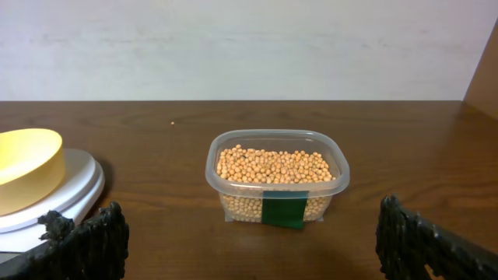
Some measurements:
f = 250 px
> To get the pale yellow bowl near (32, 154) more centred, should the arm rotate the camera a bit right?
No
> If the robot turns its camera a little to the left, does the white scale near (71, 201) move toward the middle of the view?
Yes
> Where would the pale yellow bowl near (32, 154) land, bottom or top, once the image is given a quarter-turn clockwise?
Top
